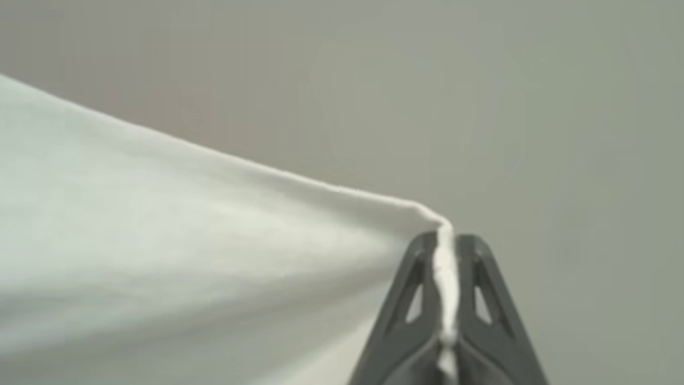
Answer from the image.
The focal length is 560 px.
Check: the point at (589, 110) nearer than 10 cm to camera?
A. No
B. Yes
A. No
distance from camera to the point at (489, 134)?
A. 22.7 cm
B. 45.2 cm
A. 22.7 cm
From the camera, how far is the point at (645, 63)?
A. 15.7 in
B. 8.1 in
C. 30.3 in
B. 8.1 in
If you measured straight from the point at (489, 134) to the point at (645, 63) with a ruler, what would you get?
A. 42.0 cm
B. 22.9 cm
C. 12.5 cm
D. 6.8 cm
D. 6.8 cm
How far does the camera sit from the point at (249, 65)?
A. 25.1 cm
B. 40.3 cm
A. 25.1 cm
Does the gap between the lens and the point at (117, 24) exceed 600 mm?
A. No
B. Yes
A. No
